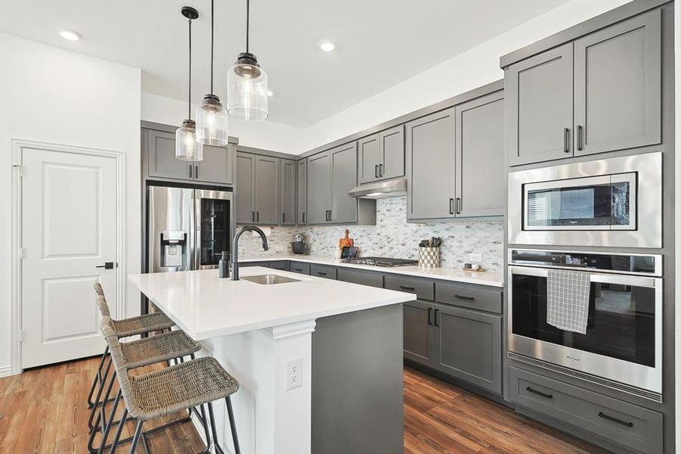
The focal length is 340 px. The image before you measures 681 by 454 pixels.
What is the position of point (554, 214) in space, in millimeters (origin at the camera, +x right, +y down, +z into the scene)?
(1320, -77, 2094)

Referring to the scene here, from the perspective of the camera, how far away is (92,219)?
11.1 feet

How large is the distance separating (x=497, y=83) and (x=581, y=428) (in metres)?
2.39

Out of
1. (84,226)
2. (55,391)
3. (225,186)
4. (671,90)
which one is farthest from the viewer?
(225,186)

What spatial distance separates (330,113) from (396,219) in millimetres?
2019

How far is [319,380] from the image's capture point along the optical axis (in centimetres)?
146

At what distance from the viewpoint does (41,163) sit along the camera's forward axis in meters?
3.14

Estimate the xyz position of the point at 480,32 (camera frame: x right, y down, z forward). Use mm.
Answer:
(1211, -1679, 2939)

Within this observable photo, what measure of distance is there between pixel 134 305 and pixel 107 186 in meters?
1.25

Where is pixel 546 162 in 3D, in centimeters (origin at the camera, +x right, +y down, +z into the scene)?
(131, -41, 215)

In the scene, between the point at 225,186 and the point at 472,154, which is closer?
the point at 472,154

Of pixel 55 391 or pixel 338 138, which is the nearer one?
pixel 55 391

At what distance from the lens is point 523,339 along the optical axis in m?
2.23

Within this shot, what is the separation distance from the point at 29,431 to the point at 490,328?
3.10 meters

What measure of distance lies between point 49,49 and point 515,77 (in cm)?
406

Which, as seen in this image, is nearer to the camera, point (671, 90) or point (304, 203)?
point (671, 90)

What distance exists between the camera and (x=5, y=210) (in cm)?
298

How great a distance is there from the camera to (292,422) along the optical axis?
1327 mm

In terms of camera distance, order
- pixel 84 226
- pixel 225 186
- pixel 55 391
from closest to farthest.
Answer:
pixel 55 391 < pixel 84 226 < pixel 225 186

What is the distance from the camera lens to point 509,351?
2307mm

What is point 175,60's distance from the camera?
3.41m

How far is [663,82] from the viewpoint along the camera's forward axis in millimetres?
1700

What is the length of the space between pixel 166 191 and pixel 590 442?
4.16 m
